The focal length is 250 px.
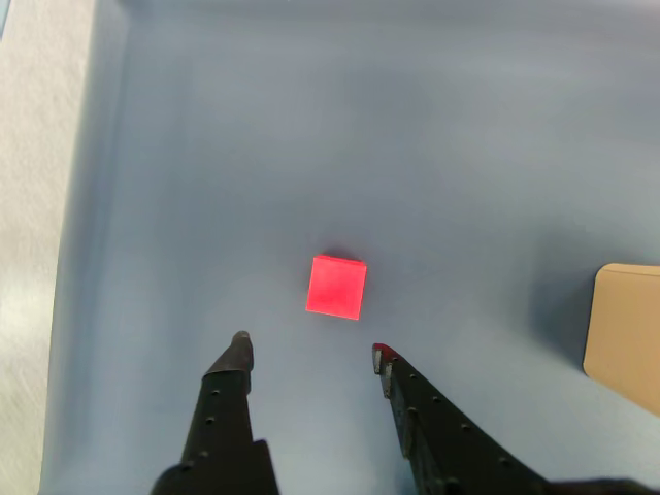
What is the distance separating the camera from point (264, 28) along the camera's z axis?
176 millimetres

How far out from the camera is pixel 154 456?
19.0 cm

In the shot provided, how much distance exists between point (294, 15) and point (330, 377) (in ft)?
0.836

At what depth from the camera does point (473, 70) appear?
17.1 centimetres

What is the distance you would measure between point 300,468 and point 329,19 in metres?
0.318

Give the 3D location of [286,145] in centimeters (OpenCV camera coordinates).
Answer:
(-2.6, -7.1, 17.9)

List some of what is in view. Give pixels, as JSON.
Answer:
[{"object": "box", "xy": [625, 330]}, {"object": "red cube", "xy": [336, 286]}]

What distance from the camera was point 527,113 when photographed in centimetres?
17.0

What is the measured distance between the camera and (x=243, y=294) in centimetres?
18.3

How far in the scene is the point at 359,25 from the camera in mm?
173

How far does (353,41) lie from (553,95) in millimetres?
140

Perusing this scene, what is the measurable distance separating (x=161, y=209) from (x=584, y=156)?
29.7cm

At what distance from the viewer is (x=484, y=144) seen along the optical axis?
0.172 metres

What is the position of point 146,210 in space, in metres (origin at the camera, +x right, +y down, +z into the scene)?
(-0.129, -0.027, 0.185)

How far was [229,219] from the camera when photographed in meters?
0.182
